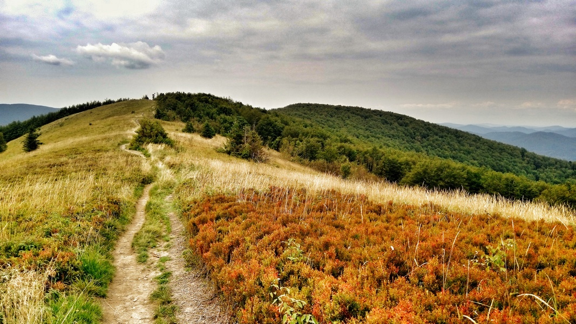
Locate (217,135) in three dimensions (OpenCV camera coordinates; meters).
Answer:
(-16.74, -6.37, 57.50)

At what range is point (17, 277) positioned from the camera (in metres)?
4.58

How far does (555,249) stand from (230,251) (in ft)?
23.9

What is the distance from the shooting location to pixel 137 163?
18578 millimetres

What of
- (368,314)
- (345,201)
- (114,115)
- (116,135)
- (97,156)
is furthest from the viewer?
(114,115)

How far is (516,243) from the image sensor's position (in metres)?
5.54

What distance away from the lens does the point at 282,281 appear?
4863mm

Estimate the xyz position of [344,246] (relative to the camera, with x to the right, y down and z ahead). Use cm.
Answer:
(140, 210, 599)

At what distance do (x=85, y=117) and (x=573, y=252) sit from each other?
8283cm

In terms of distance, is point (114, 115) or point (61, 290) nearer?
point (61, 290)

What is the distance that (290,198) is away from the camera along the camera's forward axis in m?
10.6

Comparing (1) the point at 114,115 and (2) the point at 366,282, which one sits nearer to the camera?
(2) the point at 366,282

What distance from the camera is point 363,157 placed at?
3056 inches

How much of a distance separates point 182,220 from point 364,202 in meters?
7.48

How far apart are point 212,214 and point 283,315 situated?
18.3 ft

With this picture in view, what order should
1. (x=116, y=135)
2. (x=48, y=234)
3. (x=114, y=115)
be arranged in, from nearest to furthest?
1. (x=48, y=234)
2. (x=116, y=135)
3. (x=114, y=115)

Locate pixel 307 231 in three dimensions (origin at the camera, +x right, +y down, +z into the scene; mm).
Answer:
(550, 1979, 6824)

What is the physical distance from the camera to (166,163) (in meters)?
19.9

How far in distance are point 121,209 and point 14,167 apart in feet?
42.2

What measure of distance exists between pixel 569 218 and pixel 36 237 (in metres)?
16.0

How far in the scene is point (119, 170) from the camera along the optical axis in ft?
50.5

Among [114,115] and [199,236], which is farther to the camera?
[114,115]

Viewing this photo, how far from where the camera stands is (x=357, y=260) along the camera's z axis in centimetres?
518
